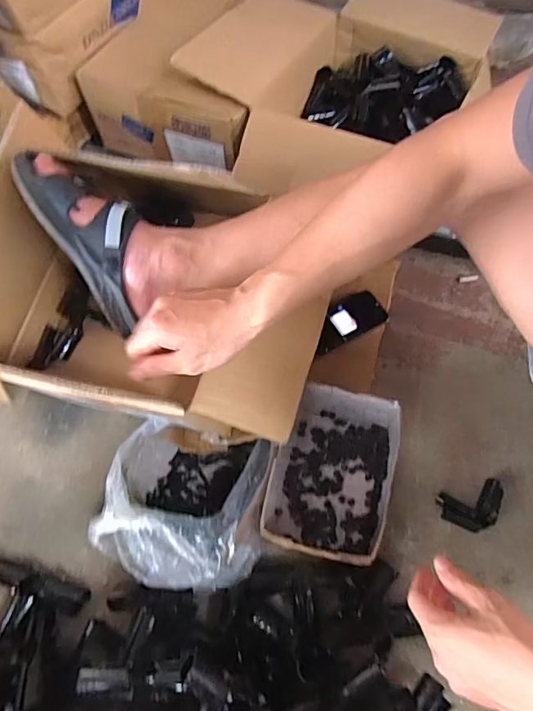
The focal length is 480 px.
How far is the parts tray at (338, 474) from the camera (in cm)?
64.9
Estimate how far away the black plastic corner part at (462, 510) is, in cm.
64.8
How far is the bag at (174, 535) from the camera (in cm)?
61.1
